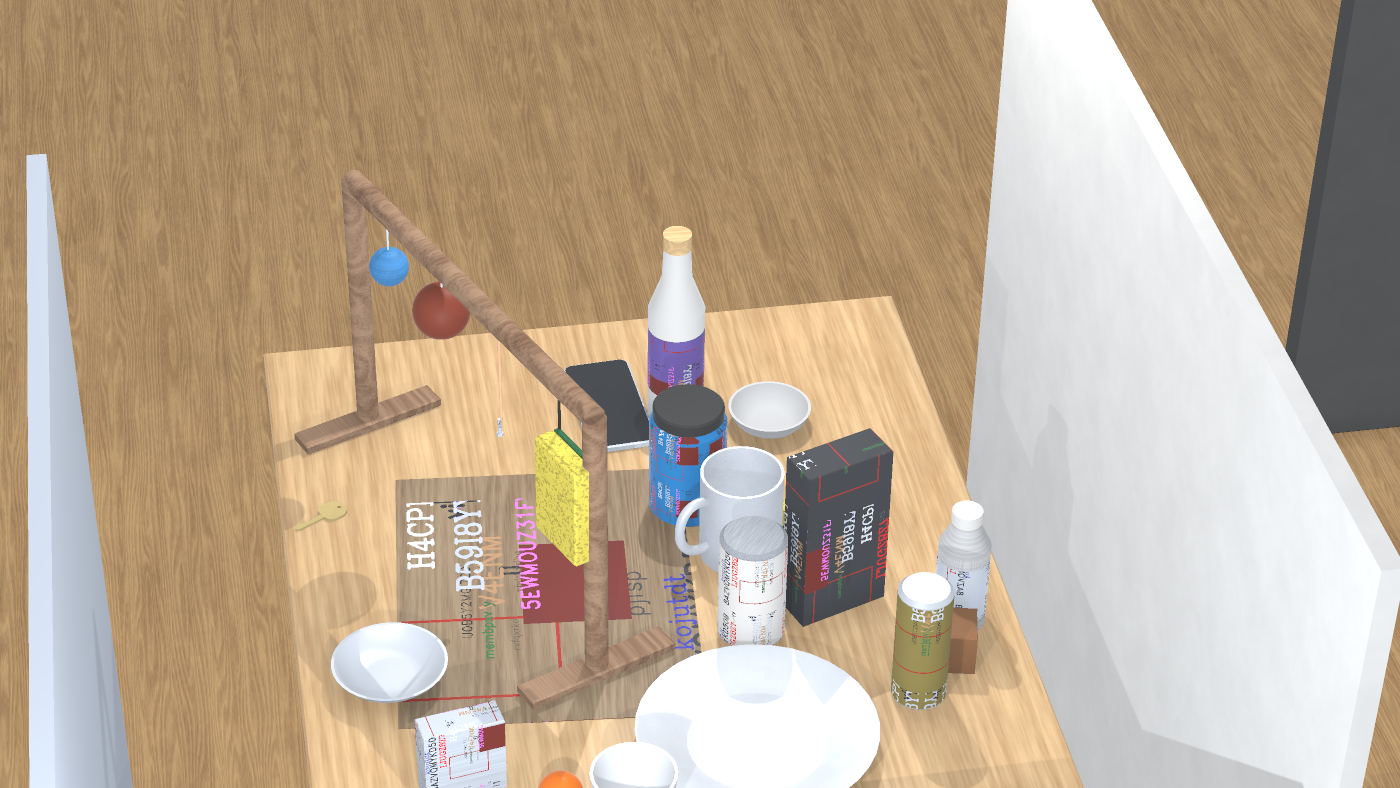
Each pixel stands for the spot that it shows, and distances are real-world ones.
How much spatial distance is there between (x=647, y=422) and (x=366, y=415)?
0.30 metres

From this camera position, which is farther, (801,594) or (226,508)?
(226,508)

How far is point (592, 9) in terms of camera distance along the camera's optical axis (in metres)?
5.76

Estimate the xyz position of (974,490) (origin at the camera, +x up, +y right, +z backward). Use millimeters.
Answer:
(-114, 325, -3625)

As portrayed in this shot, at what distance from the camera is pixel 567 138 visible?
5401 millimetres

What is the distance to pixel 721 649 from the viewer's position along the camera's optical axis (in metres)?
2.94

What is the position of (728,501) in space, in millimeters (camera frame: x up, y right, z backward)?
(-106, 28, -3010)

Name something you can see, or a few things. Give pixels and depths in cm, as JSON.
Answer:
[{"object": "jar", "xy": [682, 447], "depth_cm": 305.6}, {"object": "bottle", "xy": [675, 320], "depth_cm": 317.1}]

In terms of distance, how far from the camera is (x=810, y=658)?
2.94 m

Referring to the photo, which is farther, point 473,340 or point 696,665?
point 473,340

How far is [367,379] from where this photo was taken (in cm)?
320.6

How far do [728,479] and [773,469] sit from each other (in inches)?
2.09

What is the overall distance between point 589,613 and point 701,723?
14.8 cm

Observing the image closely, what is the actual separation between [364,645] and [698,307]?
1.687 feet

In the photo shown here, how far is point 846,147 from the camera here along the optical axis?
5.39 m

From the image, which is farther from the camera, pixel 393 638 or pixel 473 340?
pixel 473 340

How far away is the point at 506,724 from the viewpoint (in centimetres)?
289.0

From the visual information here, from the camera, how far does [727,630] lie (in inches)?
116.93
